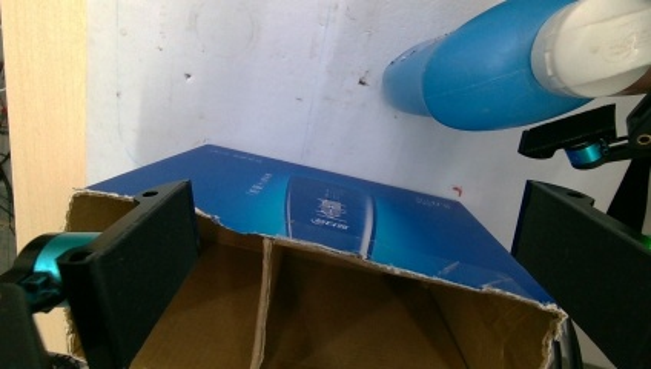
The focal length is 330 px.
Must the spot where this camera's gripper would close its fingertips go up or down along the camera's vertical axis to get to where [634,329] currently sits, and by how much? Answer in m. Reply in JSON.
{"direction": "down", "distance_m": 0.020}

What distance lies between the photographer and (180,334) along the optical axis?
21.2 centimetres

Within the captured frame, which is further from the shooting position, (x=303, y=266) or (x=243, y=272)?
(x=303, y=266)

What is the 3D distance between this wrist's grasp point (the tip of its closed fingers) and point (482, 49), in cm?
8.3

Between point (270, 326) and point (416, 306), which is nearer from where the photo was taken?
point (270, 326)

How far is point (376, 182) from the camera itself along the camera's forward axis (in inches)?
12.43

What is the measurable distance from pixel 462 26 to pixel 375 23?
149 millimetres

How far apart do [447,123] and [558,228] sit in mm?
84

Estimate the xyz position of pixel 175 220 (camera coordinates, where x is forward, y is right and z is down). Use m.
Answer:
(0.086, -0.039, 0.009)

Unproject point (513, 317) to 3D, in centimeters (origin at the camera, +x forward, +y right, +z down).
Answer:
(20.1, 11.4, 8.1)

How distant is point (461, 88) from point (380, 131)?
0.163 m

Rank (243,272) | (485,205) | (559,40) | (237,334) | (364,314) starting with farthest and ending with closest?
(485,205) > (243,272) > (364,314) > (237,334) > (559,40)

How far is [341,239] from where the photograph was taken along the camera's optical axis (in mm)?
173

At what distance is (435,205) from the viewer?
283 mm

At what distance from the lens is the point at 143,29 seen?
0.286 m

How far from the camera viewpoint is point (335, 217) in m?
0.201

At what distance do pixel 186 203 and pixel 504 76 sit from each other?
0.124 metres

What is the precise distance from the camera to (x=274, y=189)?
22.4 centimetres

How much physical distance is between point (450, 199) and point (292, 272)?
16.4 centimetres

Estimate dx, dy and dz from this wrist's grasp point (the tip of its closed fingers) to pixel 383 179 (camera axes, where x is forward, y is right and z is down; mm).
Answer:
(202, 44, -13)

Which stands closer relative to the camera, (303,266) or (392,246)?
(392,246)

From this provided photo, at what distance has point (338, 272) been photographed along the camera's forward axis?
1.059ft

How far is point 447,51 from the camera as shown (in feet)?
0.472

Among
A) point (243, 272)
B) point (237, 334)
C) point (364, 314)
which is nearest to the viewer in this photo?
point (237, 334)

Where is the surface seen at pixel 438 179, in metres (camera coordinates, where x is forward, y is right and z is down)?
(0.313, 0.106, -0.005)

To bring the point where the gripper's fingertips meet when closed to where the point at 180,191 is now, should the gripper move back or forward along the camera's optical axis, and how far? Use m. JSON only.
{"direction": "back", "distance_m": 0.024}

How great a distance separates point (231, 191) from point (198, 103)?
137 mm
